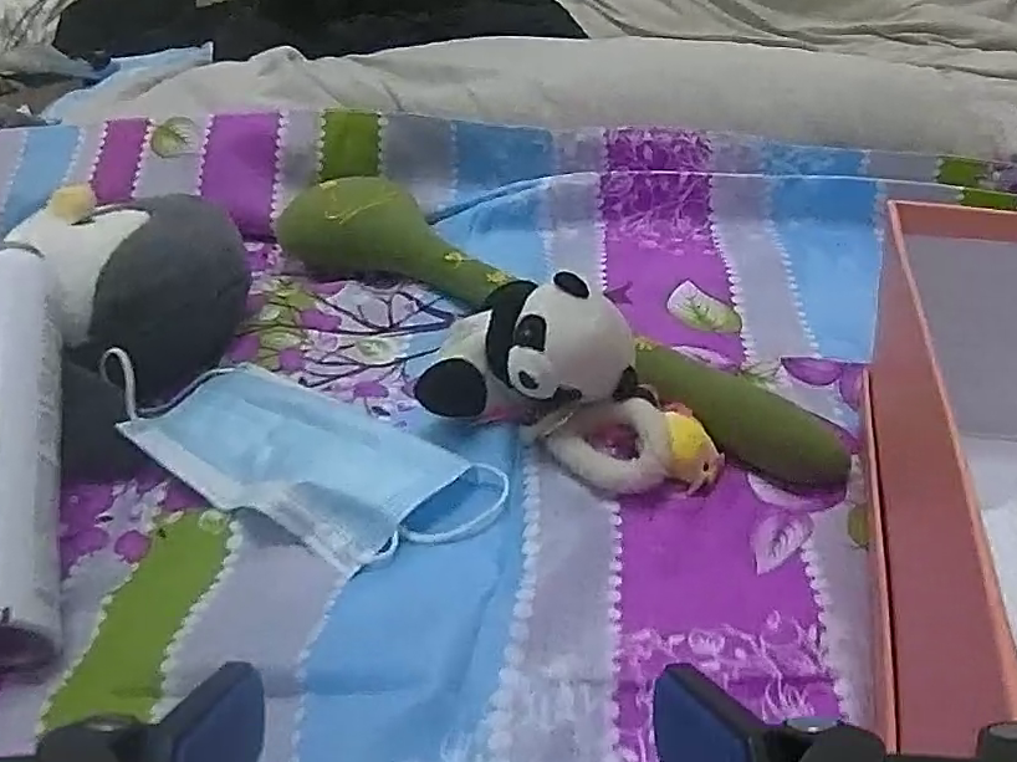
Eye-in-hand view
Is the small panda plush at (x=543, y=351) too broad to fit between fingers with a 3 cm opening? yes
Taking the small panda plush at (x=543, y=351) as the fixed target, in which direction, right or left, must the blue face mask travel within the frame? right
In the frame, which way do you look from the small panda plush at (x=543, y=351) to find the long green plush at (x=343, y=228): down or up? up
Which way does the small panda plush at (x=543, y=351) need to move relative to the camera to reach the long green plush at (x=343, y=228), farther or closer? farther
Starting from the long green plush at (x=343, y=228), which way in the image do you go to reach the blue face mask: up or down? down
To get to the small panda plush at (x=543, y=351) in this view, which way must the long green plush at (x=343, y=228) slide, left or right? right
